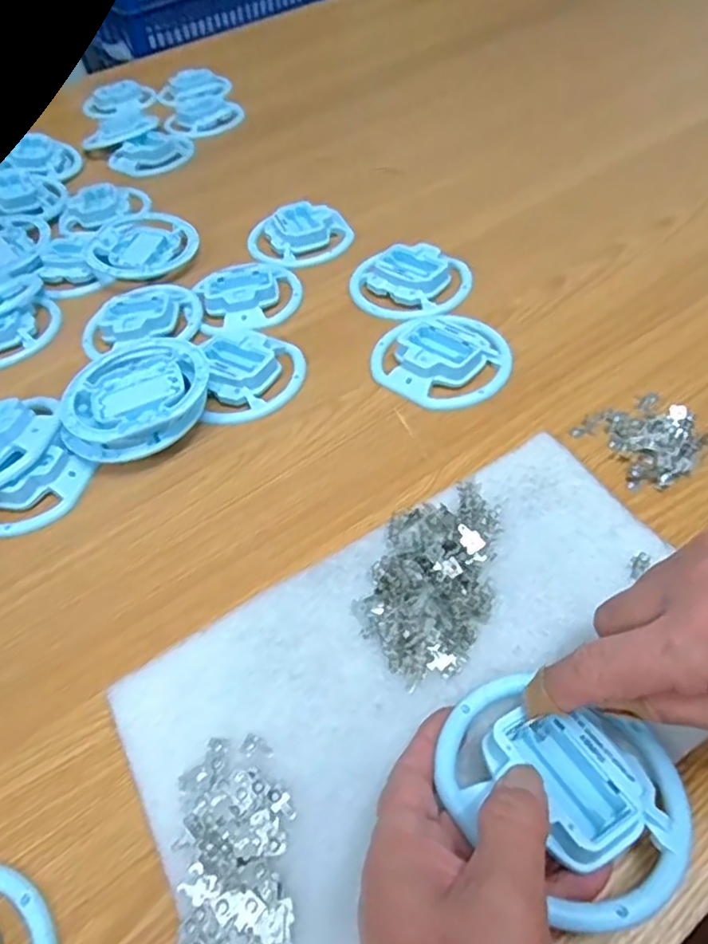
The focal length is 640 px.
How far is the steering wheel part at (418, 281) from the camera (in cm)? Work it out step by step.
Edges: (349, 291), (470, 269)
Actual size ~ 10.7 cm
Apparent size = sqrt((470 - 349)**2 + (291 - 269)**2) = 123 px
Depth = focal length * actual size / apparent size = 640 * 10.7 / 123 = 55.7 cm
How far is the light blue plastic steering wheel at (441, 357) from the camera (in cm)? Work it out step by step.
Edges: (369, 362), (513, 362)
Actual size ~ 10.9 cm
Apparent size = 513 - 369 = 144 px
Depth = focal length * actual size / apparent size = 640 * 10.9 / 144 = 48.4 cm
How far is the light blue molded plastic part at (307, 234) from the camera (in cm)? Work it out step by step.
Edges: (248, 252), (350, 226)
Actual size ~ 10.2 cm
Apparent size = sqrt((350 - 248)**2 + (252 - 226)**2) = 105 px
Depth = focal length * actual size / apparent size = 640 * 10.2 / 105 = 62.2 cm
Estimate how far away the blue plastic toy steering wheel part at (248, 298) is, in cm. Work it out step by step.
Edges: (202, 307), (302, 286)
Actual size ~ 8.9 cm
Apparent size = sqrt((302 - 202)**2 + (307 - 286)**2) = 102 px
Depth = focal length * actual size / apparent size = 640 * 8.9 / 102 = 55.8 cm
